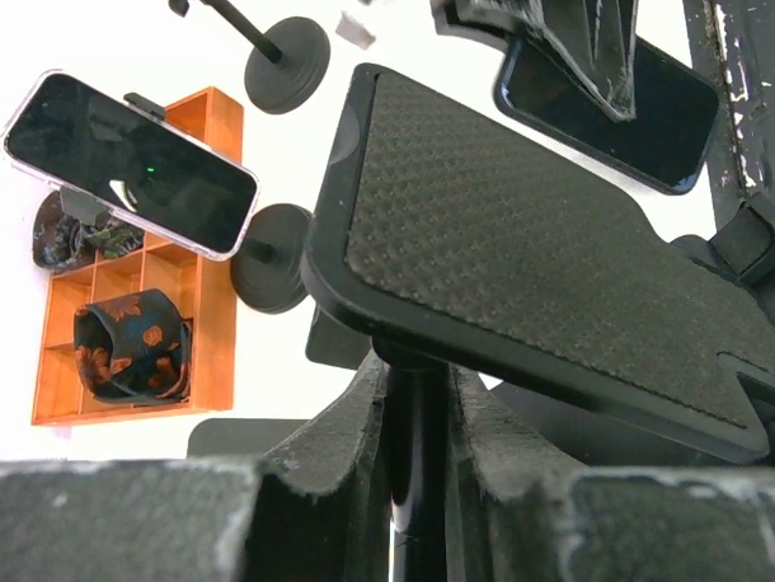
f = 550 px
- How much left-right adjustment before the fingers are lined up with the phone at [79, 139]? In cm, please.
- left 21.6 centimeters
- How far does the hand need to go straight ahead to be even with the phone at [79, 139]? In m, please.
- 0.212 meters
